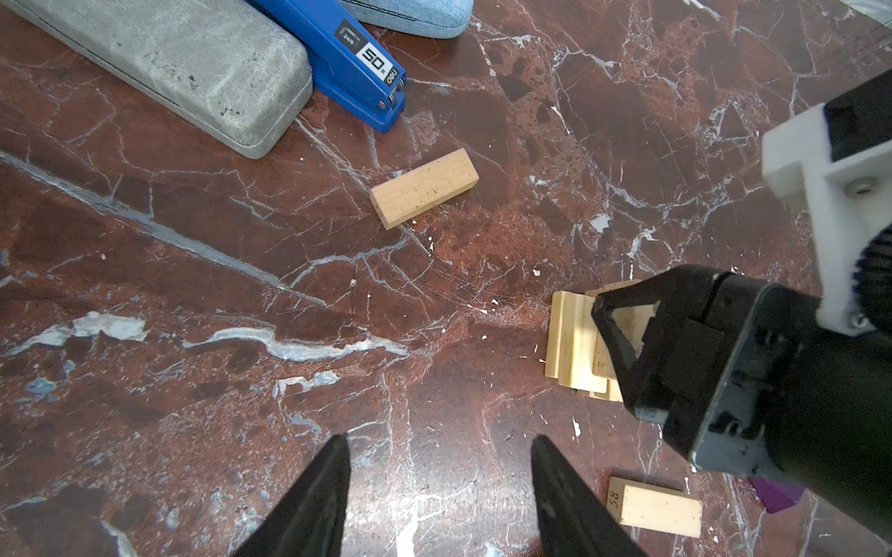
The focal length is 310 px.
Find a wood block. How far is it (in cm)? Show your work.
Position in the image: (447, 177)
Edge pixels: (376, 211), (471, 163)
Apparent size = √((471 − 376)² + (211 − 163)²) = 106 px
True size ≈ 7.7 cm
Distance from the camera = focal length × true size / apparent size = 310 × 7.7 / 106 = 22.5 cm
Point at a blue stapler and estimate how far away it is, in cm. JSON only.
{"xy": [357, 74], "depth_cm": 19.3}
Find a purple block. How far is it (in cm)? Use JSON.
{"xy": [778, 495], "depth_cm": 26.1}
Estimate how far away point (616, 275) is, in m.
0.27
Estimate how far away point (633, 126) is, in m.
0.30
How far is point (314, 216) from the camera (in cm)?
20.6
